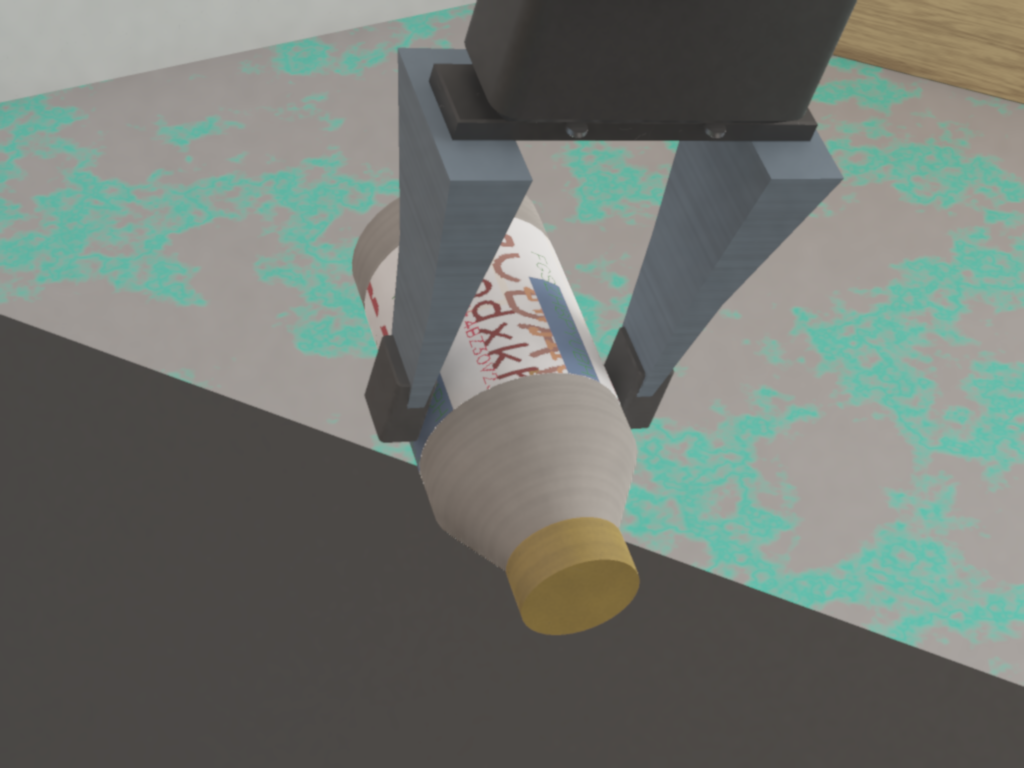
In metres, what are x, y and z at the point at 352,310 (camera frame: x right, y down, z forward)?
(-0.154, -0.071, 2.011)

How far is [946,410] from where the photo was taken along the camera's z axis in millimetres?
1892

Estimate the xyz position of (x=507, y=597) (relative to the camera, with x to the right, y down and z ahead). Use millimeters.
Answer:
(-2, 84, 818)

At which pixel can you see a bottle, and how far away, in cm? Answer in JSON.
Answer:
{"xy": [522, 430], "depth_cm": 50.3}

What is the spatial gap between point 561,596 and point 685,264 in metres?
0.086

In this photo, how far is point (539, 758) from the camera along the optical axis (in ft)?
2.474

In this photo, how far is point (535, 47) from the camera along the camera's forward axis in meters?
0.426

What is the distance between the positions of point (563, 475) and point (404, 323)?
5.3 centimetres

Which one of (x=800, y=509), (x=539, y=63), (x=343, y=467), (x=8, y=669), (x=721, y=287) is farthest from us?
(x=800, y=509)

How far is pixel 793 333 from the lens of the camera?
78.02 inches

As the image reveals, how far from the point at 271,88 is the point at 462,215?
192.4 cm

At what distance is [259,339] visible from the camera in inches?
77.77

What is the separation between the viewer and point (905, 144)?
7.352ft

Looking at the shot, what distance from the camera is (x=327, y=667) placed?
2.589 feet

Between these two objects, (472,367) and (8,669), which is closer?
(472,367)

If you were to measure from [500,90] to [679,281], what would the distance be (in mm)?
93

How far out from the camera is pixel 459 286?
18.63 inches

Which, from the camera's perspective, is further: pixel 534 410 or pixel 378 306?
pixel 378 306
